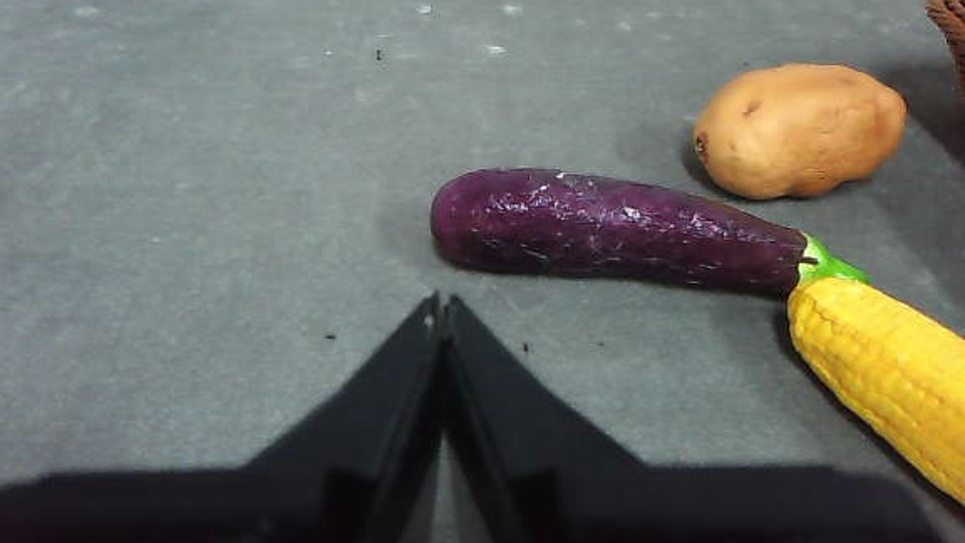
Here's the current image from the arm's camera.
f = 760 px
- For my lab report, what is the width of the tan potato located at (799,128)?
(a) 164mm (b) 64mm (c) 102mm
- b
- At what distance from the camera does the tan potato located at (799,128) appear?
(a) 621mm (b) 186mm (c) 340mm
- c
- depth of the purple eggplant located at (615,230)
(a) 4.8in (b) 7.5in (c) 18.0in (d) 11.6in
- d
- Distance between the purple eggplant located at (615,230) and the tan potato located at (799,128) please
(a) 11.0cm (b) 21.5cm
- a
